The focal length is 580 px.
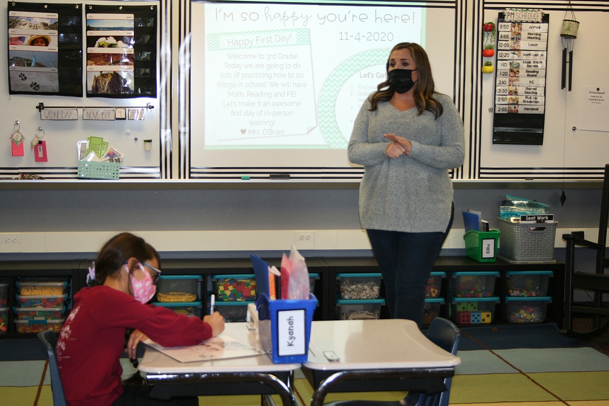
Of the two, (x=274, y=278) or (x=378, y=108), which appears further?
(x=378, y=108)

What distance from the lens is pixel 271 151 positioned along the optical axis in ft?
12.8

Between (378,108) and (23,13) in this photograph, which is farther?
(23,13)

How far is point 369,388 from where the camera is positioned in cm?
137

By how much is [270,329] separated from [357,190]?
2833 millimetres

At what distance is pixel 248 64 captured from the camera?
3852mm

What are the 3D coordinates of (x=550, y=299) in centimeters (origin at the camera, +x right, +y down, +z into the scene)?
(167, 65, 394)

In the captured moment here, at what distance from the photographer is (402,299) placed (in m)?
2.27

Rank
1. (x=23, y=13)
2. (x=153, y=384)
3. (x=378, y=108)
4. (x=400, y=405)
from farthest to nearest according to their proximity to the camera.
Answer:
(x=23, y=13), (x=378, y=108), (x=400, y=405), (x=153, y=384)

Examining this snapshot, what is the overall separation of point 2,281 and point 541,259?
3510mm

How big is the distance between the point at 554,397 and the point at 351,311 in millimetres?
1446

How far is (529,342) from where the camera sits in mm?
3619

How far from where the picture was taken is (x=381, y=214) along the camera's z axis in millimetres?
2334

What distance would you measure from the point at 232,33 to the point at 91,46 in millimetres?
906

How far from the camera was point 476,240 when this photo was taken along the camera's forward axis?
399 cm

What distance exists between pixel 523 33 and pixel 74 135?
313cm

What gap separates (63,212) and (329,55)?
209 cm

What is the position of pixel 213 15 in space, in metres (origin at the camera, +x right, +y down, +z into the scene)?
(-0.60, -1.23, 3.79)

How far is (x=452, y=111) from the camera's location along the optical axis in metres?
2.41

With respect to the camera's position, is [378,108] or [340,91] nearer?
[378,108]

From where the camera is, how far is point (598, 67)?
414 cm

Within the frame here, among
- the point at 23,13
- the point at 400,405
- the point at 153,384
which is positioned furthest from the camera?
the point at 23,13

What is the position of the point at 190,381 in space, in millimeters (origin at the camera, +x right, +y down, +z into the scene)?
(-255, 399, 1298)
